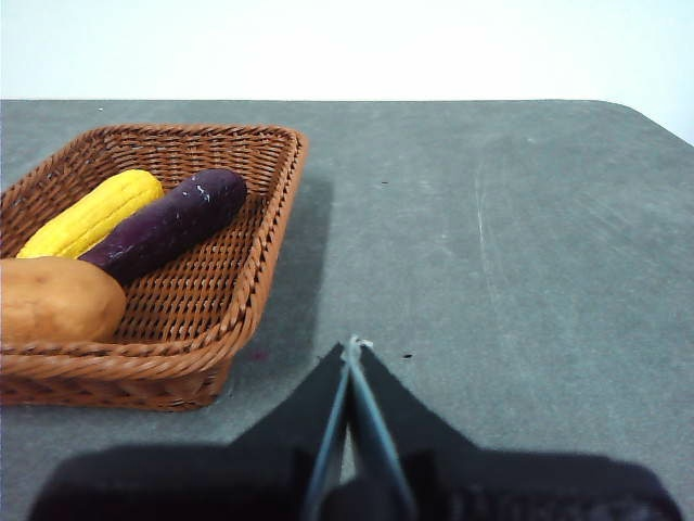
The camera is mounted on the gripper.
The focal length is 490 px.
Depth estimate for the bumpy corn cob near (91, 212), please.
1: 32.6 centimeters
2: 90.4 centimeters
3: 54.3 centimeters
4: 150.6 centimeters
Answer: 1
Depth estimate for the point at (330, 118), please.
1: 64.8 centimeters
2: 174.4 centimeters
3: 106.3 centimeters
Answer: 1
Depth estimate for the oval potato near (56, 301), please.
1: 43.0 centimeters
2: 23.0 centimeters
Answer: 2
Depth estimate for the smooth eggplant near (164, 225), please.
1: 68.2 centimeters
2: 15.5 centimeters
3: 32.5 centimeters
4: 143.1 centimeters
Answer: 3
